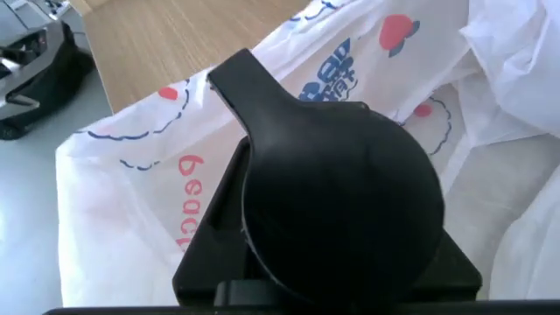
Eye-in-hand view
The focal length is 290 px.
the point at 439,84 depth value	21.7 centimeters
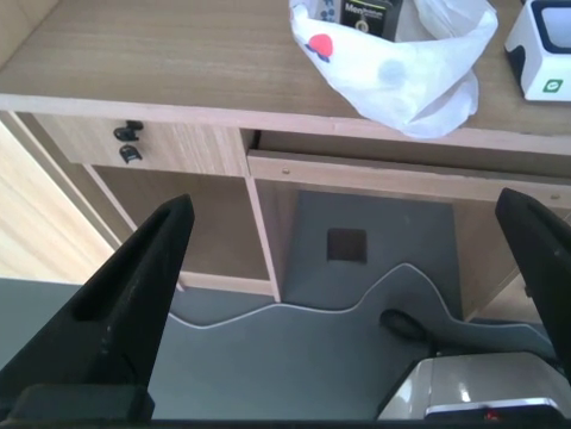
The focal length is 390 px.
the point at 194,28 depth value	58.6 centimeters
